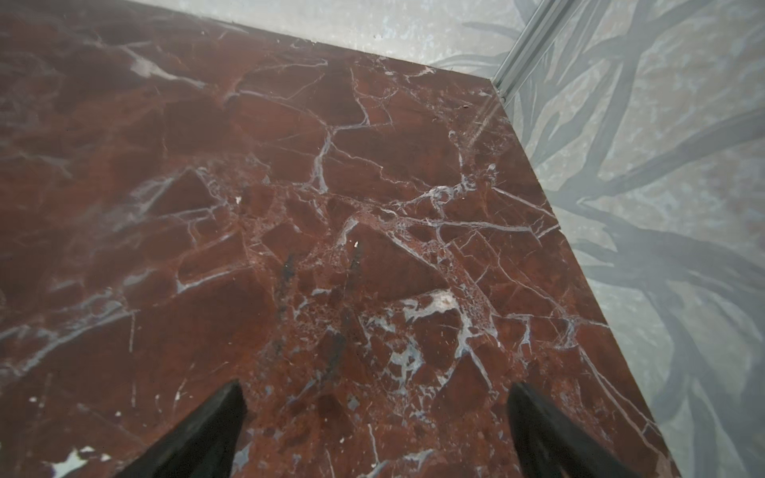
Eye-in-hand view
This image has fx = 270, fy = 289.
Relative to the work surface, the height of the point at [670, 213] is 59 mm.
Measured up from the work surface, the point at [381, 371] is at 0 mm.
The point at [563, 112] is 28 mm above the work surface.
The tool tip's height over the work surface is 96 mm.
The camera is 199 mm above the work surface.
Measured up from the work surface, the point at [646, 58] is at 117 mm.
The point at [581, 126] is 35 mm above the work surface.
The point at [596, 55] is 89 mm above the work surface.
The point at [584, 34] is 93 mm above the work surface.
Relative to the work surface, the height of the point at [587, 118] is 46 mm.
